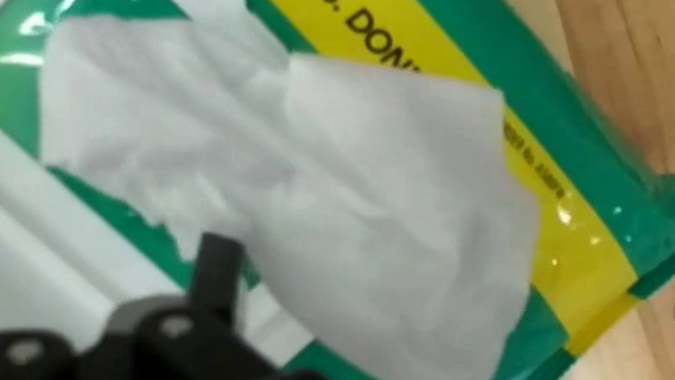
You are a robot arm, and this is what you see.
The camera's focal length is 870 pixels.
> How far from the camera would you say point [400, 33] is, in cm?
roughly 17.9 cm
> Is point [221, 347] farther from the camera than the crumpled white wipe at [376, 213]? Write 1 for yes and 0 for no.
0
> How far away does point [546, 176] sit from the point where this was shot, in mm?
roughly 192 mm
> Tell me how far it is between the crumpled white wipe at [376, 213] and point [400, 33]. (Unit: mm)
roughly 40 mm
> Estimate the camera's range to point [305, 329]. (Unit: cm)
roughly 18.4 cm
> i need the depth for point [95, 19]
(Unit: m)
roughly 0.164 m
